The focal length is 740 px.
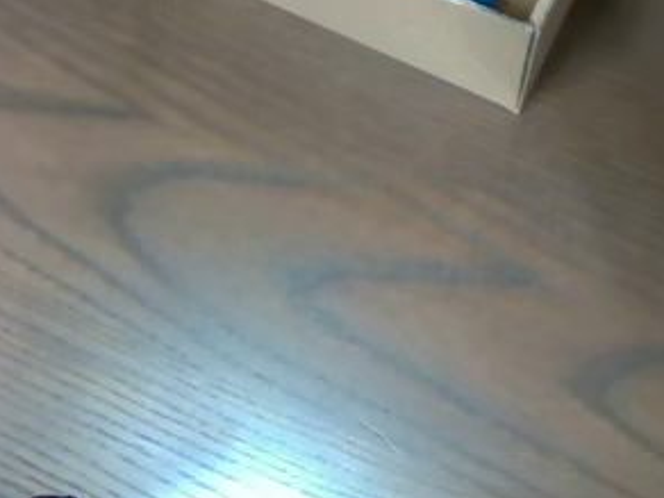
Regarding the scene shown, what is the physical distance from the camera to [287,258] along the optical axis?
1.133 ft

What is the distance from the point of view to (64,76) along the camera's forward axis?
37.4 centimetres

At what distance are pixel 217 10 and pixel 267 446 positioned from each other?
206 mm

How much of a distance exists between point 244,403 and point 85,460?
0.260ft

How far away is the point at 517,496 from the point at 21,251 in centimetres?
25.7

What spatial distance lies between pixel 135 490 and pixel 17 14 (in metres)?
0.235

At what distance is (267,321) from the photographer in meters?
0.344

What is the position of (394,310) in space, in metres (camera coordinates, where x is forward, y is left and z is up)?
(0.334, -0.029, -0.028)

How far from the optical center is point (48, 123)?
1.224ft

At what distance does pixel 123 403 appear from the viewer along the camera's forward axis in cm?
35.2

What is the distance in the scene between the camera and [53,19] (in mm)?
378

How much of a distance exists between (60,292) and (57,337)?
2.1 cm

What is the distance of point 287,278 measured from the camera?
0.345m

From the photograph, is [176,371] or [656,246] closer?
[656,246]

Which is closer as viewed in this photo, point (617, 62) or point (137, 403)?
point (617, 62)

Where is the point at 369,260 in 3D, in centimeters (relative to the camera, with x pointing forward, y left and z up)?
(33.8, -1.8, -0.5)

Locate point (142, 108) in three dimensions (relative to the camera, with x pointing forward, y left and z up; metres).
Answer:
(0.365, 0.088, 0.066)

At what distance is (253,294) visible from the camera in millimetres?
347

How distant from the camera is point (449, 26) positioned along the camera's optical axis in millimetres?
265

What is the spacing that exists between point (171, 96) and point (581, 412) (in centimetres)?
23.9
